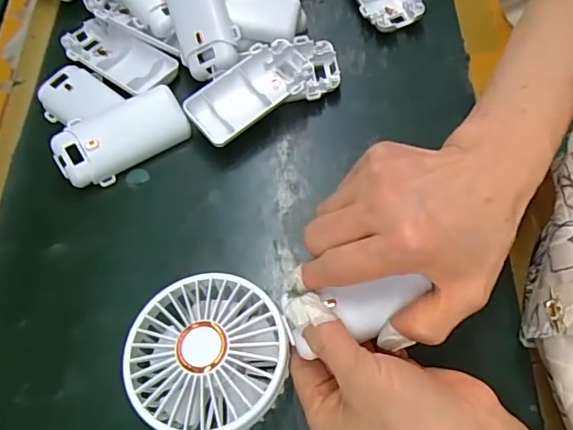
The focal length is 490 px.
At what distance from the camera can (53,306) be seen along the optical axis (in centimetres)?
31.8

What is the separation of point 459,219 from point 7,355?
0.28m

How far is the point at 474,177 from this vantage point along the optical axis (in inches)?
9.48

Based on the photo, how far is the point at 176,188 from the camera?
0.35 meters

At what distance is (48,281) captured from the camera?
324 mm

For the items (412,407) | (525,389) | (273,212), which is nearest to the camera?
(412,407)

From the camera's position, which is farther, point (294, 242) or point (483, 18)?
point (483, 18)

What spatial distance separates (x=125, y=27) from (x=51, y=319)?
0.23m

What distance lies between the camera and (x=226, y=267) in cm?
32.5

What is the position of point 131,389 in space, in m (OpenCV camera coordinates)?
(-0.080, 0.090, 0.252)

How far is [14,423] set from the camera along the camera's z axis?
287mm

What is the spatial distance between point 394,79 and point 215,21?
0.14m

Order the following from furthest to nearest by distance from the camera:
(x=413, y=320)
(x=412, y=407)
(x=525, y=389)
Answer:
(x=525, y=389), (x=413, y=320), (x=412, y=407)

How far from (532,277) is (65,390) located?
0.952ft

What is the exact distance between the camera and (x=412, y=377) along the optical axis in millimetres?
218

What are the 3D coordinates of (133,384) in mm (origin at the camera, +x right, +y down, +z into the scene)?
(-79, 88, 254)

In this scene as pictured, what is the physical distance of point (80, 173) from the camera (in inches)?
13.46

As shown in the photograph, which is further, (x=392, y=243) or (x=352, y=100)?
(x=352, y=100)

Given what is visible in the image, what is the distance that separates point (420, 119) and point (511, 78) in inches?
3.85

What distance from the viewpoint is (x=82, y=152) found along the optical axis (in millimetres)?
341

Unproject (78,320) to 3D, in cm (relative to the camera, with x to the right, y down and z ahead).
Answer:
(-13.3, 6.8, 31.3)

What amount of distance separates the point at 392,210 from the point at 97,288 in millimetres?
204

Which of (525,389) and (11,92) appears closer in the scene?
(525,389)
